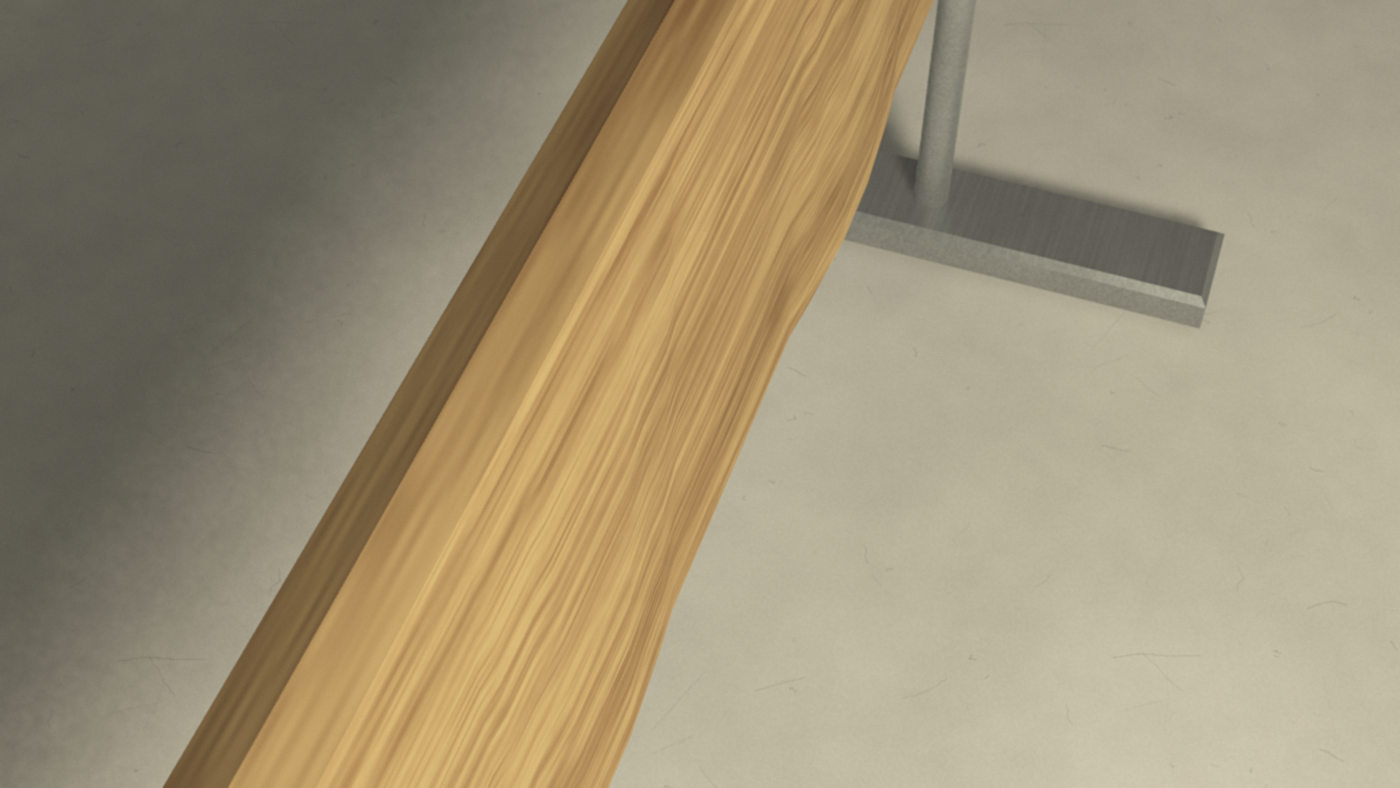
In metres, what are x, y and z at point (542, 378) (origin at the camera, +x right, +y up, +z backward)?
(-0.018, 0.002, -0.231)

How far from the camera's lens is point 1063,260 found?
55.8 cm

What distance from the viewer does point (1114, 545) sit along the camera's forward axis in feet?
1.67

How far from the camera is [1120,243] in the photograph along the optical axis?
56.2 cm

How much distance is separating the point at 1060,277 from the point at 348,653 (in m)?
0.38

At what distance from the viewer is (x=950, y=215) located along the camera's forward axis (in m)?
0.57

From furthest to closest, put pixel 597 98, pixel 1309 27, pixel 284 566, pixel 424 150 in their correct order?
pixel 1309 27, pixel 424 150, pixel 284 566, pixel 597 98

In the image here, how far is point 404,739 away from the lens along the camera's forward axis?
215 millimetres

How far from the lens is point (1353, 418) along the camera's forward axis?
0.54m

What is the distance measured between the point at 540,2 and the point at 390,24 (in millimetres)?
47

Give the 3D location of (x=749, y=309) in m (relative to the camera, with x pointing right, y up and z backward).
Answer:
(0.008, 0.013, -0.324)

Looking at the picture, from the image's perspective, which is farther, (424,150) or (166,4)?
(166,4)

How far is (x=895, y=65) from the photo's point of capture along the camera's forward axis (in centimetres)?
39.4

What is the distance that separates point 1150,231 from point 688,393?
11.73 inches

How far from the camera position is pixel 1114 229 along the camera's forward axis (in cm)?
56.6

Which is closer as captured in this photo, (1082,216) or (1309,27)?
(1082,216)

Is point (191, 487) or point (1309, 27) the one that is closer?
point (191, 487)

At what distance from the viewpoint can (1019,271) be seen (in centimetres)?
56.2

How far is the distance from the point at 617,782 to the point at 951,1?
0.689ft

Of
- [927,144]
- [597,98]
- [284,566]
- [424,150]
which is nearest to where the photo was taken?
[597,98]

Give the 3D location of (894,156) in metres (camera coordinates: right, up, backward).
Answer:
(0.055, 0.067, -0.584)

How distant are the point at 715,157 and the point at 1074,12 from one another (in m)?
0.39

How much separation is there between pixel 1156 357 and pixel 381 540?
1.229 ft
